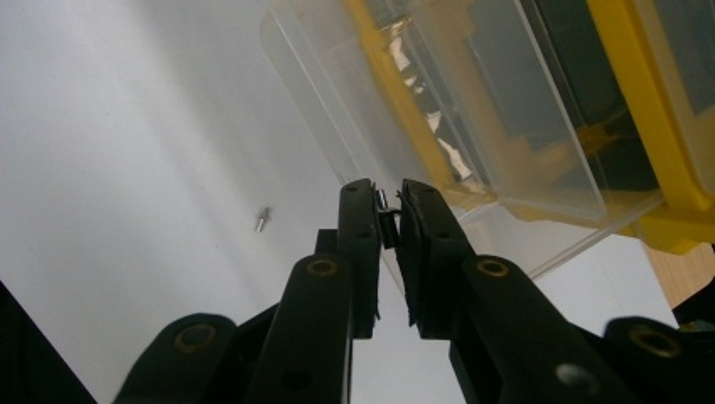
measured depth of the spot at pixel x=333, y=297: 65 mm
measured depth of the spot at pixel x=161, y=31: 275 mm
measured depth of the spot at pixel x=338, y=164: 310 mm
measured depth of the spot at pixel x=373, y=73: 299 mm
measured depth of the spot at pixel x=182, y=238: 291 mm
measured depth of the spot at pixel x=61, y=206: 272 mm
